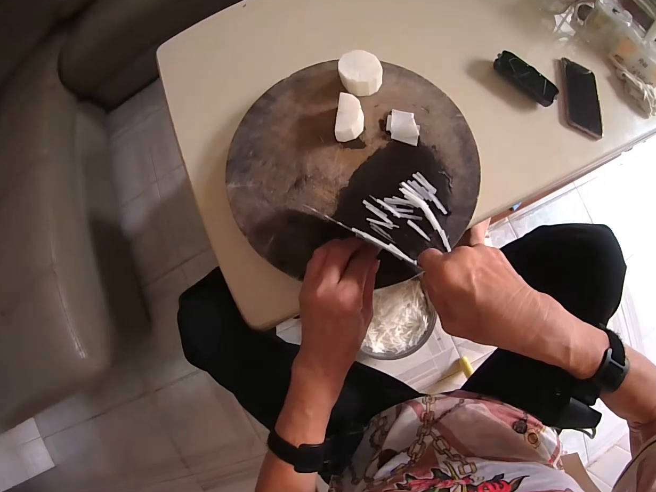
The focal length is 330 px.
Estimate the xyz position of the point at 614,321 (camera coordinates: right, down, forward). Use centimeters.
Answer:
(93.7, 22.2, 75.0)

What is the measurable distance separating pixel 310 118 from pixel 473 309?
298 millimetres

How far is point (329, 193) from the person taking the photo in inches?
14.87

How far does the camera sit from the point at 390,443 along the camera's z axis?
1.070 feet

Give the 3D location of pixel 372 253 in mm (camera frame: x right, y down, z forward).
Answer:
(46, 7, 341)

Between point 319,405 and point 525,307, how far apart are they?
211 mm

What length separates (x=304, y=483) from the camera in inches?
11.03

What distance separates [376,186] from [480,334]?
0.207 meters

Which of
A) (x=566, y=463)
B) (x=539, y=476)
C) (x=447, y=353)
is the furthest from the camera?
(x=447, y=353)

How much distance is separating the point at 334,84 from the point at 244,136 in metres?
0.136

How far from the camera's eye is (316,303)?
297 millimetres

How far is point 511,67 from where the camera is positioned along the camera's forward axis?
0.399 m

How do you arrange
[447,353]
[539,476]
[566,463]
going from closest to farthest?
[539,476], [566,463], [447,353]

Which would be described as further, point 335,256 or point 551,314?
point 335,256

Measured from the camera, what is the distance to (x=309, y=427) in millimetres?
289

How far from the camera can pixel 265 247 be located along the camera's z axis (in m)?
0.374

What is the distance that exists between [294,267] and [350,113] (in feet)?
0.613

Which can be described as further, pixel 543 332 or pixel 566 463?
pixel 566 463

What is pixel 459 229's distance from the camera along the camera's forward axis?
0.351 m

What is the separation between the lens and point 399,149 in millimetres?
375

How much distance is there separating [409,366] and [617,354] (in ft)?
2.214

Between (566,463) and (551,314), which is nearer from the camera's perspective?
(551,314)

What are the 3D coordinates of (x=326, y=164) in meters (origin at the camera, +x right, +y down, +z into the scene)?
(-0.002, -0.098, 0.384)
